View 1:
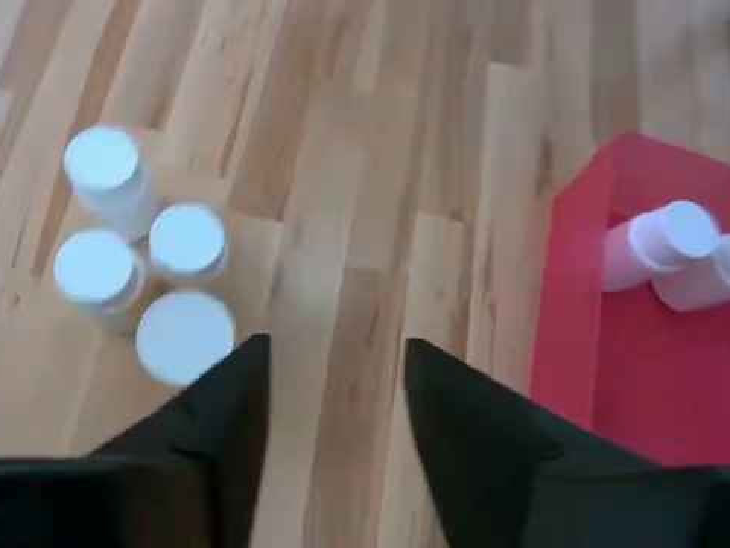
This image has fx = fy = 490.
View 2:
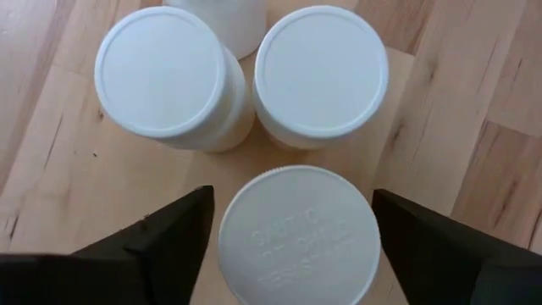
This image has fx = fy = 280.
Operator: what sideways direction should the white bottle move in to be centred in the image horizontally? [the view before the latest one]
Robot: Left.
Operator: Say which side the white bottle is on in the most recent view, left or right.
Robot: Left.
